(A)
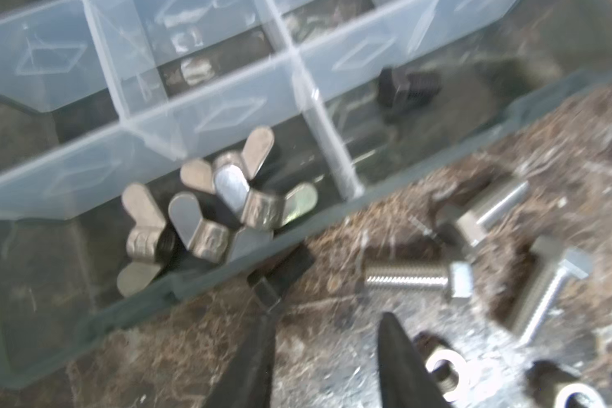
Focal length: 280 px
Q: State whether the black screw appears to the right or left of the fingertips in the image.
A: right
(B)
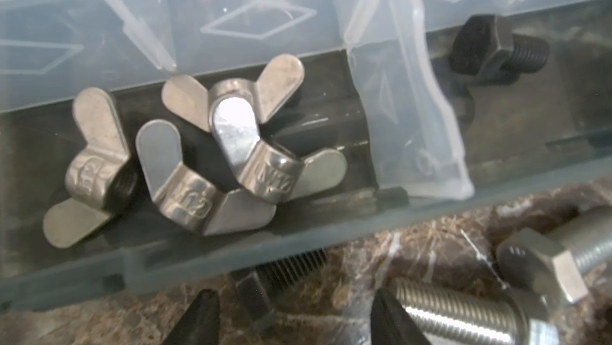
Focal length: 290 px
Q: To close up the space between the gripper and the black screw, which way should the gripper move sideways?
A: right
